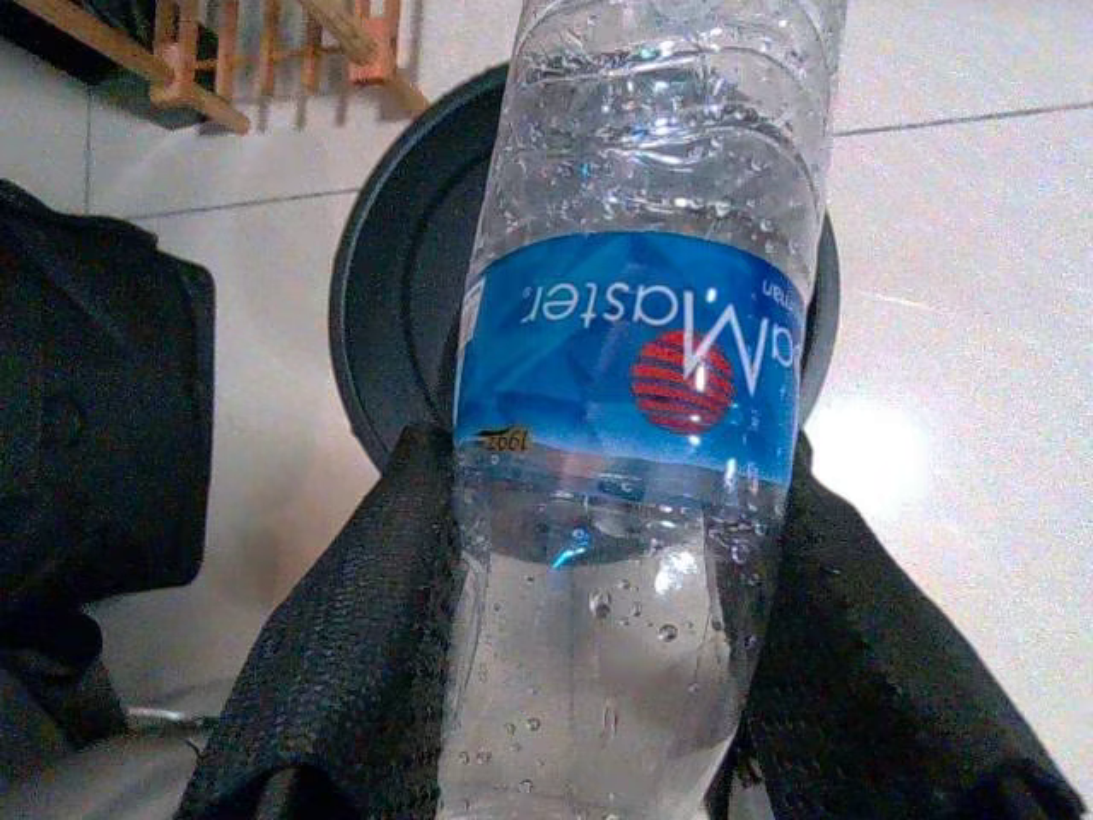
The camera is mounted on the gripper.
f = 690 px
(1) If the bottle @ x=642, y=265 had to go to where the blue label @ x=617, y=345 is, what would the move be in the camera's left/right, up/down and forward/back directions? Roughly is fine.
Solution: left 0cm, then down 1cm, then back 0cm
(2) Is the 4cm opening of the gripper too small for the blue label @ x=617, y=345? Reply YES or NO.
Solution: NO
